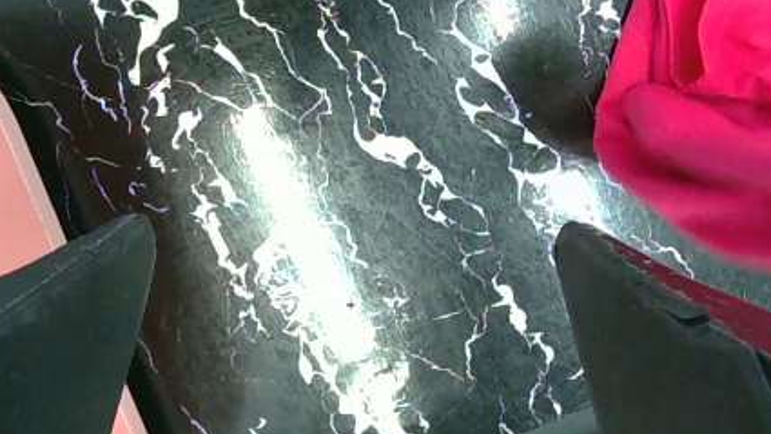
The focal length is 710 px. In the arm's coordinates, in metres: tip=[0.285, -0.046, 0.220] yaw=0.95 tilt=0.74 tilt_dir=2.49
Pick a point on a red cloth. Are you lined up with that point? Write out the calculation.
Red cloth: at (770, 109)
Where the gripper would land if lowered straight down: (349, 129)
Error right in the image ≈ 0.206 m
Error up in the image ≈ 0.012 m
Image right, in the arm's axes = (cos(yaw), sin(yaw)) = (cos(0.95), sin(0.95)) = (0.582, 0.813)
Image up, in the arm's axes = (-sin(yaw), cos(yaw)) = (-0.813, 0.582)
Move = error right × image right + error up × image up = 0.206 × (0.582, 0.813) + 0.012 × (-0.813, 0.582) = (0.110, 0.174) m
Target = tip + move = (0.285, -0.046) + (0.110, 0.174) = (0.395, 0.128) m
Distance to move = √(0.110² + 0.174²) = 0.206 m
Lined up (within 0.02 m)? 0.206 ≥ 0.02, so no
